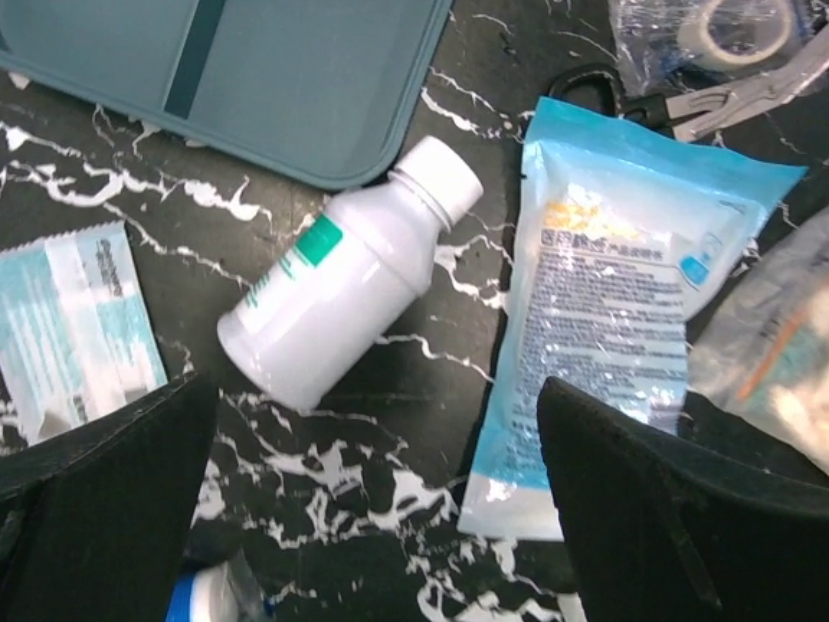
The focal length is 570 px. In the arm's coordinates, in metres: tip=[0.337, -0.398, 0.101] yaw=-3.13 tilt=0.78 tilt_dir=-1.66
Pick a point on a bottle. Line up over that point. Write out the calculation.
Bottle: at (350, 293)
Spot straight below the gripper: (363, 361)
Error right in the image ≈ -0.005 m
Error up in the image ≈ 0.024 m
Image right, in the arm's axes = (cos(yaw), sin(yaw)) = (cos(-3.13), sin(-3.13)) = (-1.000, -0.012)
Image up, in the arm's axes = (-sin(yaw), cos(yaw)) = (0.012, -1.000)
Move = error right * image right + error up * image up = -0.005 * (-1.000, -0.012) + 0.024 * (0.012, -1.000) = (0.005, -0.024) m
Target = tip + move = (0.337, -0.398) + (0.005, -0.024) = (0.342, -0.422) m
Distance to move = sqrt(0.005^2 + (-0.024)^2) = 0.025 m
Already lined up (within 0.02 m)? 0.025 >= 0.02, so no
